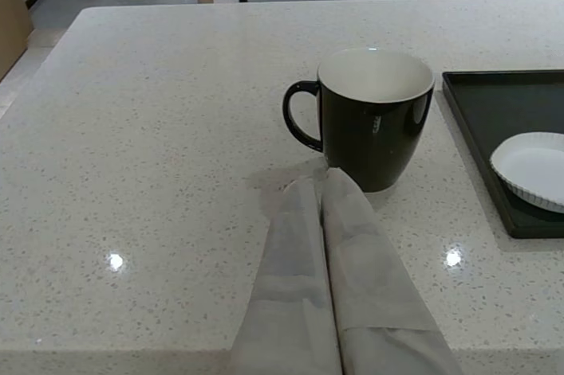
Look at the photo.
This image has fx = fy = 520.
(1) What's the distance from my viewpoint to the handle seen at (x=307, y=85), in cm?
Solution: 42.5 cm.
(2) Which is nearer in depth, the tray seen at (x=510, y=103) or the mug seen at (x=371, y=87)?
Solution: The nearer one is the mug.
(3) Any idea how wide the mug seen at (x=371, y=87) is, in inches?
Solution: Best guess: 3.9 in.
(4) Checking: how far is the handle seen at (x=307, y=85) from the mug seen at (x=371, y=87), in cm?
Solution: About 6.4 cm apart.
